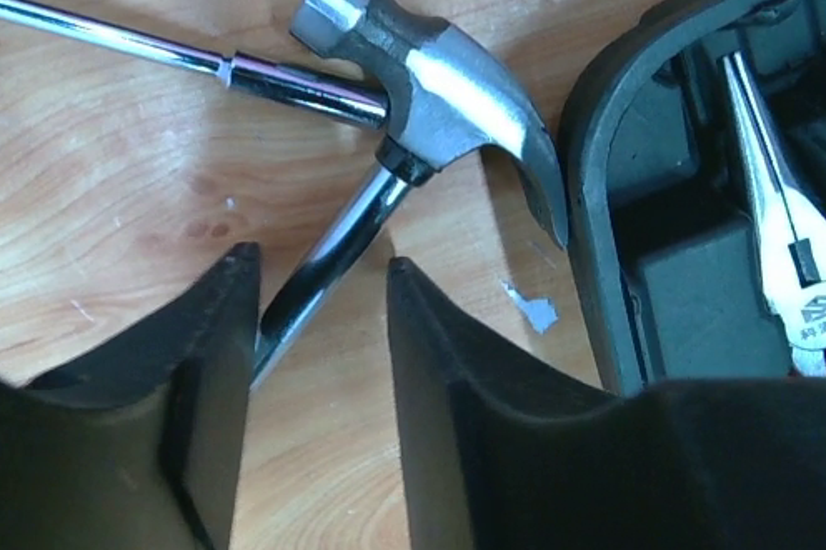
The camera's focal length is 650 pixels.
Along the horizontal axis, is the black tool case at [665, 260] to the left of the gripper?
Nope.
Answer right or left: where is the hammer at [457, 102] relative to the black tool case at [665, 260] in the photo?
Left.
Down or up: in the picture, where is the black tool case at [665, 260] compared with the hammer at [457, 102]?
Down.
